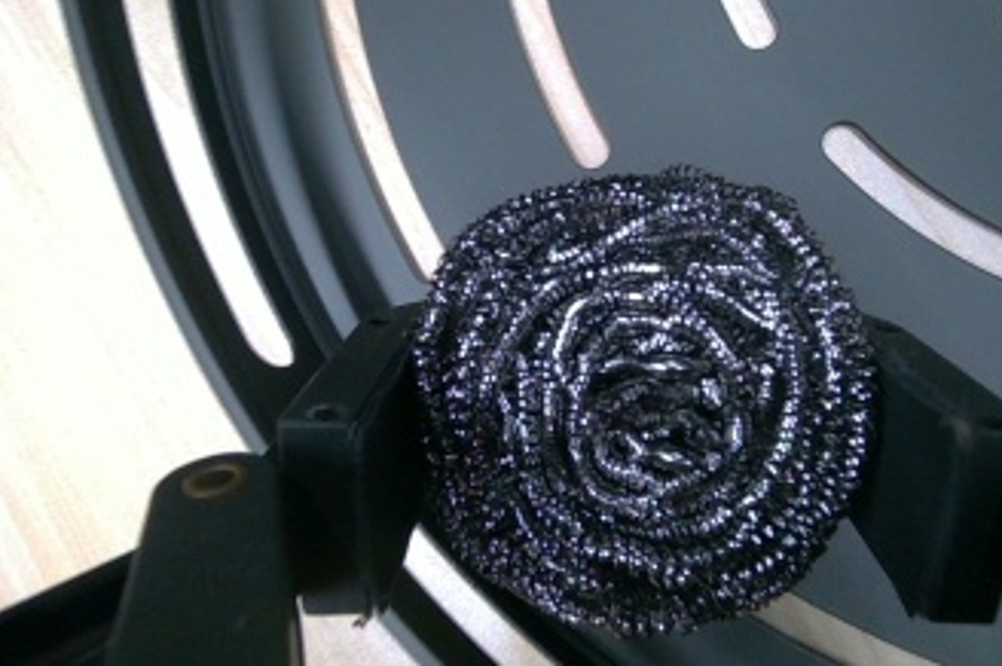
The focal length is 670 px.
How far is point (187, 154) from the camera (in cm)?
14.8
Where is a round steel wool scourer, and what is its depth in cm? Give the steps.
Position in the image: (646, 358)
Edge pixels: (427, 430), (870, 377)
Span in the image = √((870 - 427)² + (430 - 377)²) = 446 px
Real span ≈ 5.0 cm
Depth = focal length × real span / span in the image = 670 × 5.0 / 446 = 7.5 cm
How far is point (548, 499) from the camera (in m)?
0.073
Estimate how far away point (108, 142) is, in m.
0.148
